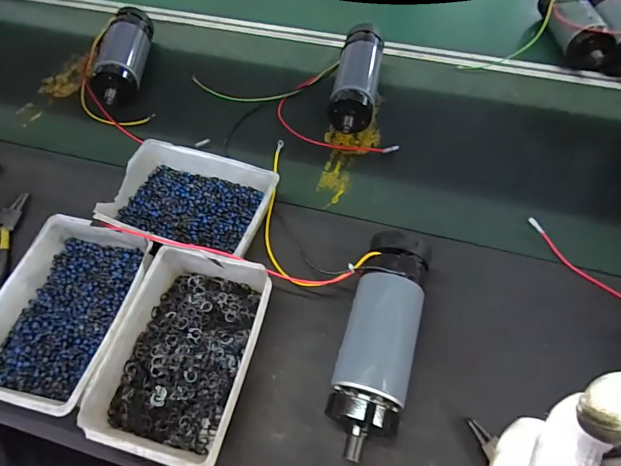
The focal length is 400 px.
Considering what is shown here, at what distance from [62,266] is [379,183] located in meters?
0.44

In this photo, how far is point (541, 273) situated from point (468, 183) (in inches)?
7.14

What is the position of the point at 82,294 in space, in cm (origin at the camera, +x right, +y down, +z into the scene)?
(-27.5, 7.4, 47.9)

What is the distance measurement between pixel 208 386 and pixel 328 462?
0.470 feet

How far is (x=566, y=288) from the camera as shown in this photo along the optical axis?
50.4cm

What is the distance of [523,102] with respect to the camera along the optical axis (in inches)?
28.96

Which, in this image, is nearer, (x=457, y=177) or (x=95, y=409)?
(x=95, y=409)

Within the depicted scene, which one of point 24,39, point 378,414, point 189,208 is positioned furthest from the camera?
point 24,39

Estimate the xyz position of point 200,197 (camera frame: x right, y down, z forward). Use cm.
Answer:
(-15.3, -4.9, 55.5)

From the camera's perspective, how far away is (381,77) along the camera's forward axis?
2.456ft

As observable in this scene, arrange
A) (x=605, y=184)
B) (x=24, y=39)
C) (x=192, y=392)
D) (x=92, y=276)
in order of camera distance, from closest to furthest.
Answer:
(x=192, y=392) < (x=92, y=276) < (x=605, y=184) < (x=24, y=39)

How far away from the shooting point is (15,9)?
0.94 meters

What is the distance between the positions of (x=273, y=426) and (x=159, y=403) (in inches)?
4.64

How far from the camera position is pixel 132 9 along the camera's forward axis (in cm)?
77.8

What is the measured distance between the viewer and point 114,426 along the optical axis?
0.40 meters

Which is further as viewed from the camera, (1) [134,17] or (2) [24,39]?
(2) [24,39]

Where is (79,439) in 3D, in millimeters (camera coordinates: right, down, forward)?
(-208, 185, 358)

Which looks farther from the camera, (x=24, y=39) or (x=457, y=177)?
(x=24, y=39)

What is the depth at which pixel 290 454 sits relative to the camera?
1.286ft

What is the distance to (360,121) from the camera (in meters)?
0.64

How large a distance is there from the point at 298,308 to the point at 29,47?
3.095ft

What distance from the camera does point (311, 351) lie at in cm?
45.2
